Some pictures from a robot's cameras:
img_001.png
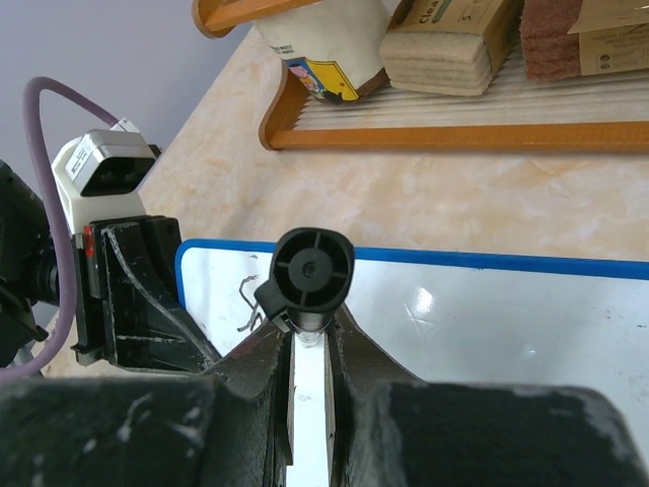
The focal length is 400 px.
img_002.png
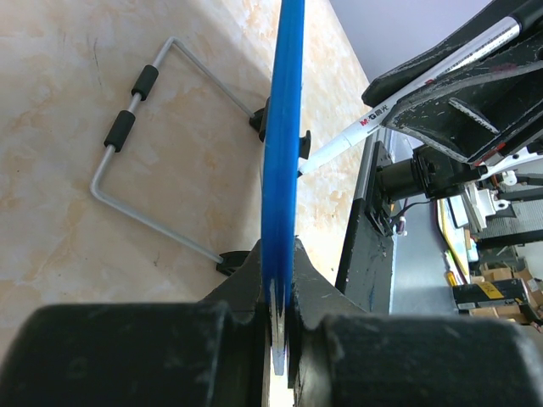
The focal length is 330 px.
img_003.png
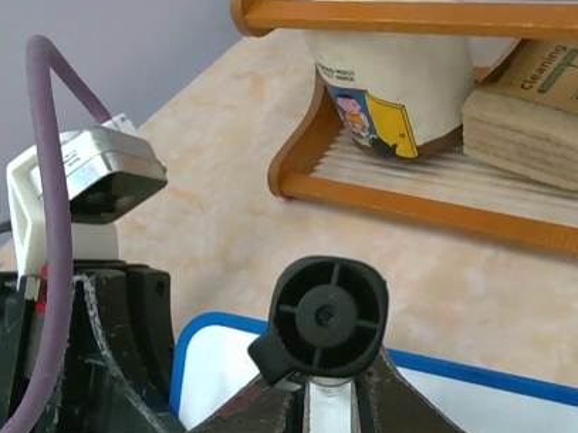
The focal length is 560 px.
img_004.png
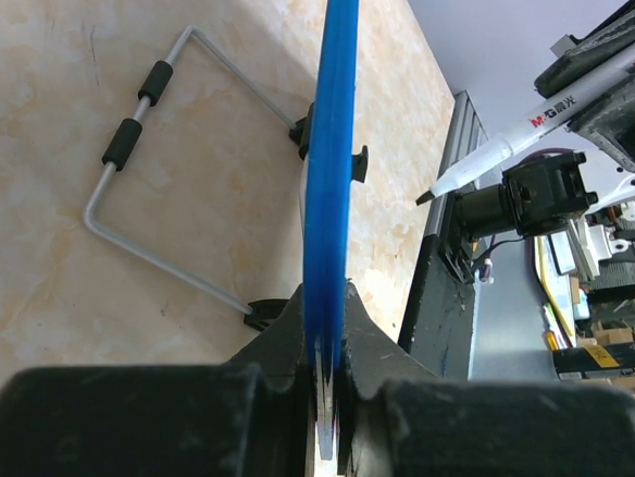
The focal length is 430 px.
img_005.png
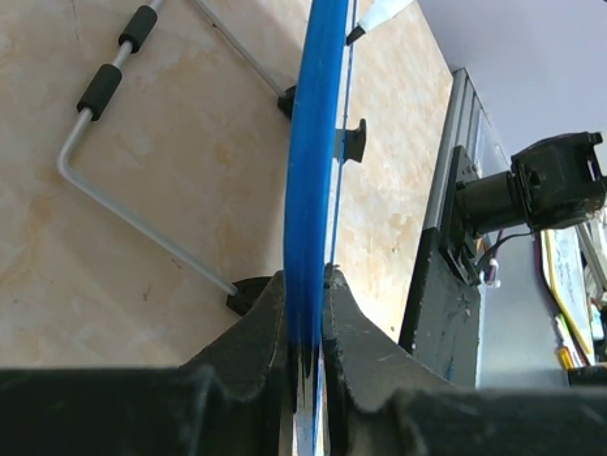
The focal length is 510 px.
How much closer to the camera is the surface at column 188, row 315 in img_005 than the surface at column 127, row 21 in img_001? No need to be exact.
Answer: 373 millimeters.
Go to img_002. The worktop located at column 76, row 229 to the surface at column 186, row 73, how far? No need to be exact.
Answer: Roughly 155 millimeters.
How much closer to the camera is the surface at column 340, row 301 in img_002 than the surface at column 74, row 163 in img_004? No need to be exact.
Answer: 111 millimeters.
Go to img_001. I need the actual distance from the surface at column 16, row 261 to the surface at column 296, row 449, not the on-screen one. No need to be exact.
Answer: Roughly 242 millimeters.
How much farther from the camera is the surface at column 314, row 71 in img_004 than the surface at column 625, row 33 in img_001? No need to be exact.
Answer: 110 millimeters.
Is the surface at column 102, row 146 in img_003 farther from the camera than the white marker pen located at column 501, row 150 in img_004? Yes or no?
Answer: Yes.
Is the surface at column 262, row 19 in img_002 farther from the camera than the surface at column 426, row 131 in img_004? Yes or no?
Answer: No.
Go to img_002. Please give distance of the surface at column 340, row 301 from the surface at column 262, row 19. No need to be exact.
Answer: Roughly 395 millimeters.
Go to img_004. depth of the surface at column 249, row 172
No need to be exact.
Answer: Roughly 279 millimeters.
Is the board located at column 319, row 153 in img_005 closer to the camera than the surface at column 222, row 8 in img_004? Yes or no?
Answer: Yes.
